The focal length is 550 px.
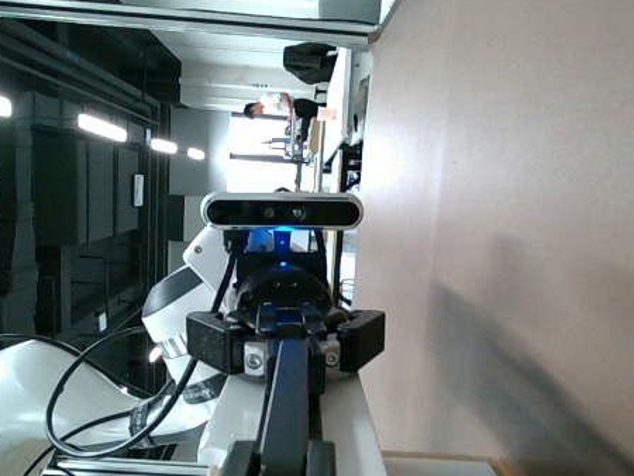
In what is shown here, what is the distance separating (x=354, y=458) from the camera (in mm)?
200

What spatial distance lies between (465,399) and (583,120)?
275 millimetres

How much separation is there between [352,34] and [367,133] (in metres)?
0.23

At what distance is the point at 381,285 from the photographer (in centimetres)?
101.9

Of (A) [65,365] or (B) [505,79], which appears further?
(A) [65,365]

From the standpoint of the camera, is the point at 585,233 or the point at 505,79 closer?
the point at 585,233

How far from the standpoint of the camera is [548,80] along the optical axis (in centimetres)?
37.1

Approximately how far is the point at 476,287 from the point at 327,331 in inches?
8.80

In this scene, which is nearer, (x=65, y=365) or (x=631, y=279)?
(x=631, y=279)

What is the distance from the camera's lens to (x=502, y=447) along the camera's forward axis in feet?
1.30

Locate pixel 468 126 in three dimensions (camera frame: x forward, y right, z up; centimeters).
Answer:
(54.5, 15.0, 11.0)

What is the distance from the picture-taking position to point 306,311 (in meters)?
0.31

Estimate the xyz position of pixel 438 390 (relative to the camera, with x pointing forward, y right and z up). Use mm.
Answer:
(575, 131, -165)

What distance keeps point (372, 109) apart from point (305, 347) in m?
1.15

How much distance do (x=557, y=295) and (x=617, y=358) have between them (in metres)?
0.07

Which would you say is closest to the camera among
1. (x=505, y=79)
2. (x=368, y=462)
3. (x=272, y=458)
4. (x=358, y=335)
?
(x=272, y=458)

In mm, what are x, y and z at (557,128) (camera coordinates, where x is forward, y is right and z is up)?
(353, 154, 70)

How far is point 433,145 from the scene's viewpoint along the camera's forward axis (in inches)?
27.12

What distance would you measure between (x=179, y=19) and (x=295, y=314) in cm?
116.0

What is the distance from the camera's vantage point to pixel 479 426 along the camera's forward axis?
1.465ft

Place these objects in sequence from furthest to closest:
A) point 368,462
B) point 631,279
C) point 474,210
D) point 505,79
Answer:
point 474,210 > point 505,79 > point 631,279 > point 368,462

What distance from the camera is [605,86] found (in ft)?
0.98

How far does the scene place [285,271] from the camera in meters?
0.34
